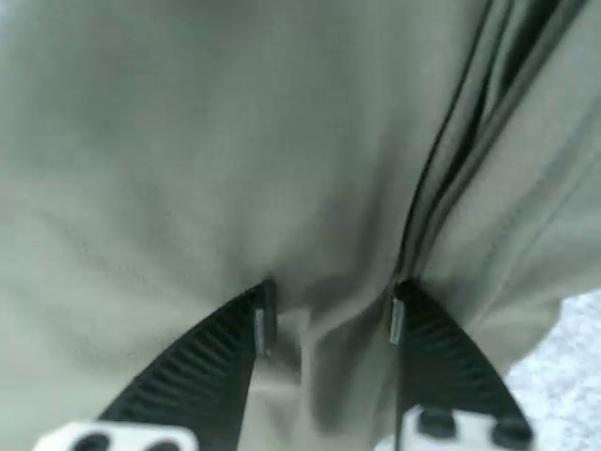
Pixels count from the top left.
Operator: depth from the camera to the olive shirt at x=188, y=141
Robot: Looks like 114 mm.
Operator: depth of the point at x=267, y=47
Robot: Looks like 103 mm.
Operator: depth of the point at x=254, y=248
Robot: Looks like 131 mm.
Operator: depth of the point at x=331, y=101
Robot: Looks like 111 mm.
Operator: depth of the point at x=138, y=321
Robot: Looks like 141 mm.
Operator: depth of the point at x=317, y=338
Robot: Looks like 145 mm.
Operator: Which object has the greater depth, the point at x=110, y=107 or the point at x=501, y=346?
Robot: Farther: the point at x=501, y=346
